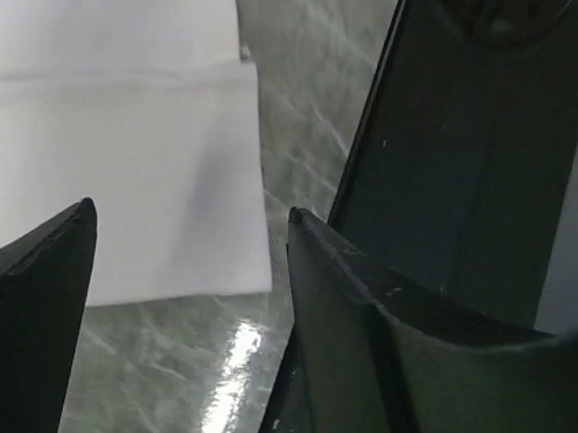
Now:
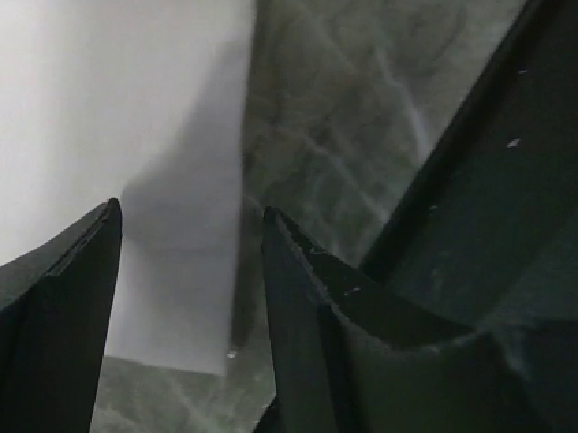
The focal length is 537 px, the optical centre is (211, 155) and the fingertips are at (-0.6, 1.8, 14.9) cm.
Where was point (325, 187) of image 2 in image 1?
[302, 179]
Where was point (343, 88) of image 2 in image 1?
[302, 127]
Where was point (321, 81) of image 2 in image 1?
[291, 125]
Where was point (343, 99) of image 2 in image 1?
[303, 132]
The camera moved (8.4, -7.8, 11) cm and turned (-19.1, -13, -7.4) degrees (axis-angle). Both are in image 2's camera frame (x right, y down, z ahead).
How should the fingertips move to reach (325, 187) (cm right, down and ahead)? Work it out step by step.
Same point in image 1: (302, 179)
Lens distortion: small
With the camera's turn undone = (302, 179) rotated by (19.1, 13, 7.4) degrees = (450, 12)
Parallax in y = 12 − 187 = -175 px
Pixels from centre = 12 − 155 = -143 px
Depth = (focal length × move down − pixels from centre × move ahead) / parallax = (537 × (-7.8) − (-143) × 11) / (-175) = (-4188.6 − (-1573)) / (-175) = -2615.6 / (-175) = 14.9 cm
Right of the camera = (x − centre x) × depth / focal length = (325 − 211) × 14.9 / 537 = 3.2 cm
Down from the camera = (y − centre y) × depth / focal length = (187 − 155) × 14.9 / 537 = 0.9 cm
From the fingertips = (right, down, depth) − fingertips = (3.2, 0.9, 14.9) − (-0.6, 1.8, 14.9) = (3.8, -0.9, 0.0) cm
Between the fingers? maybe
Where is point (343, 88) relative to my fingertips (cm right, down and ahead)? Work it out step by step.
Same point in image 1: (302, 127)
Lens distortion: small
With the camera's turn undone = (302, 127) rotated by (19.1, 13, 7.4) degrees = (464, -49)
Parallax in y = -49 − 88 = -137 px
Pixels from centre = -49 − 155 = -204 px
Depth = (focal length × move down − pixels from centre × move ahead) / parallax = (537 × (-7.8) − (-204) × 11) / (-137) = (-4188.6 − (-2244)) / (-137) = -1944.6 / (-137) = 14.2 cm
Right of the camera = (x − centre x) × depth / focal length = (343 − 211) × 14.2 / 537 = 3.5 cm
Down from the camera = (y − centre y) × depth / focal length = (88 − 155) × 14.2 / 537 = -1.8 cm
From the fingertips = (right, down, depth) − fingertips = (3.5, -1.8, 14.2) − (-0.6, 1.8, 14.9) = (4.1, -3.6, -0.7) cm
Between the fingers? no
